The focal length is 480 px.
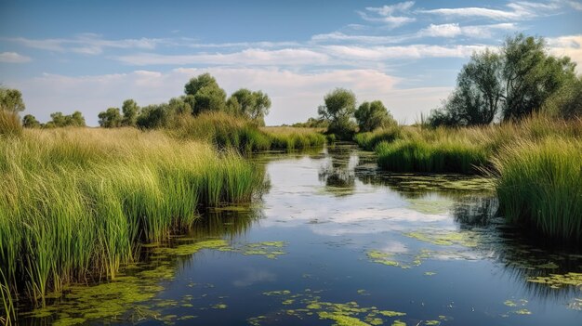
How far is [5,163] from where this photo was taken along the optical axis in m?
7.02

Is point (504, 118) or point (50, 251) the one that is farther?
point (504, 118)

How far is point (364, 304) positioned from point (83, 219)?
117 inches

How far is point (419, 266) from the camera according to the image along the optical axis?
18.1 ft

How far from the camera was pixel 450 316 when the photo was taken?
4.09m

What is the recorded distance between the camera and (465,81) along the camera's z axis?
97.3 feet

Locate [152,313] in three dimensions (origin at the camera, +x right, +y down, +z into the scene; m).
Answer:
(-1.21, 1.31, 4.12)

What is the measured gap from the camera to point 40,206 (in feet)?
16.1

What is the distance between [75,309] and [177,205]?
307 centimetres

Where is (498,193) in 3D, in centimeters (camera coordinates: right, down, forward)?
(367, 54, 839)

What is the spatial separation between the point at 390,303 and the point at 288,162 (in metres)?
15.6

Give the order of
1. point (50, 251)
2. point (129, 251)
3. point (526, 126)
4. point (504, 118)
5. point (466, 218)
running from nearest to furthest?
point (50, 251), point (129, 251), point (466, 218), point (526, 126), point (504, 118)

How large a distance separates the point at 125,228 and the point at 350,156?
18.9 metres

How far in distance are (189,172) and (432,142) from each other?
10947mm

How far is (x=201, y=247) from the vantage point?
6348 millimetres

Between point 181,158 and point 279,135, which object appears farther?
point 279,135

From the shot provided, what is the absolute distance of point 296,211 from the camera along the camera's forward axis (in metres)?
8.95

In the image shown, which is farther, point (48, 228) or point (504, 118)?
point (504, 118)

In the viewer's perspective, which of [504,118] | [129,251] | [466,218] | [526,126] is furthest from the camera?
[504,118]

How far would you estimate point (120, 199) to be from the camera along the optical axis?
6035mm

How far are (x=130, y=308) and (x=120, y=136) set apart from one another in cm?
1063

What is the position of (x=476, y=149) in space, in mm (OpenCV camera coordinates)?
(5727, -431, 14672)

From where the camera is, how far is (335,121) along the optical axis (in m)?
57.9
